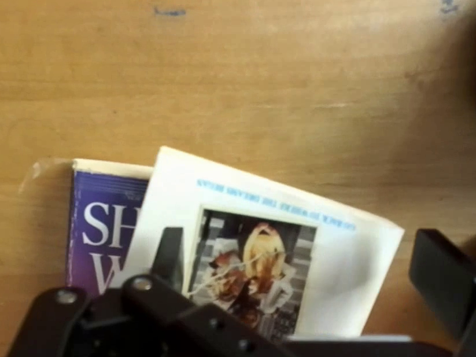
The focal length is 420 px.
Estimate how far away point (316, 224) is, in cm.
16.8
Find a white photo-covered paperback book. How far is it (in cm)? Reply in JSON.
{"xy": [288, 253], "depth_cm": 17.0}
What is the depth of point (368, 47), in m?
0.202
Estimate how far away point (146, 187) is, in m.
0.182
